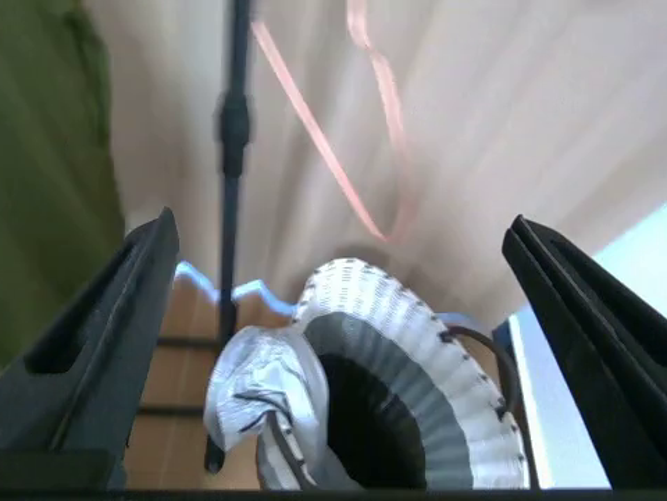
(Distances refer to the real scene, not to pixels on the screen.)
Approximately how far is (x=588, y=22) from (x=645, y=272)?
538mm

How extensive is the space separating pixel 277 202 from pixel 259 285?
0.335m

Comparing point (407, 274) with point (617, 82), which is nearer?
point (617, 82)

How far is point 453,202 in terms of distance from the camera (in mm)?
843

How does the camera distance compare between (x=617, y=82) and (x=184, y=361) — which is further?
(x=184, y=361)

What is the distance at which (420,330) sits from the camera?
0.774 m

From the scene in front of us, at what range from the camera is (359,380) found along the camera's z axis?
1.004 metres

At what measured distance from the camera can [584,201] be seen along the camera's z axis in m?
0.797

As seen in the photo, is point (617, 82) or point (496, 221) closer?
point (617, 82)

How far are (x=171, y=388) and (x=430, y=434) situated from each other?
56.1 centimetres

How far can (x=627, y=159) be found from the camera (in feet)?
2.297

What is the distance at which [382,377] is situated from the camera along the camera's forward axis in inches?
37.93

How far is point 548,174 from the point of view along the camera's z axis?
2.486 ft

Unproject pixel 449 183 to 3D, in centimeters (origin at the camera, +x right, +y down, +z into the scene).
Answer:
(20.2, -11.6, 79.4)

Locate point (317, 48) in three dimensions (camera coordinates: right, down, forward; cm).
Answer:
(-2.0, -25.4, 56.9)

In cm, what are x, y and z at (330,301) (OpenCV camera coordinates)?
(-0.5, 9.2, 82.1)

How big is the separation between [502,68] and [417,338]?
442 millimetres

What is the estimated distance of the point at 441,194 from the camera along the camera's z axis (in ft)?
2.697

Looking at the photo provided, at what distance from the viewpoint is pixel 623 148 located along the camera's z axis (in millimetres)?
682

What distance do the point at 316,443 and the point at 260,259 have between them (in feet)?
1.724

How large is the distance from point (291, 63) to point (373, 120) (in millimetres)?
151
